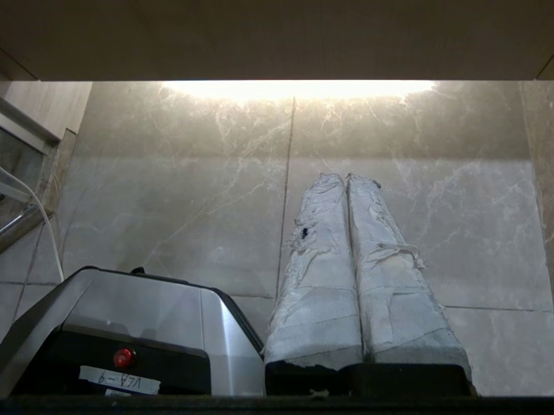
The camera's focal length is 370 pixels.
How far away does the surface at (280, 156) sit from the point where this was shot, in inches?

approx. 36.0 in

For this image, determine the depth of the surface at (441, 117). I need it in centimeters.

approx. 88.0 cm

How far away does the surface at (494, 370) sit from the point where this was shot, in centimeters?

approx. 67.7 cm

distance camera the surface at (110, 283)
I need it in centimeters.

approx. 60.7 cm

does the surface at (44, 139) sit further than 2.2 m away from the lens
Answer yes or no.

no

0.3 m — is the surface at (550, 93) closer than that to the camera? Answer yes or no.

no

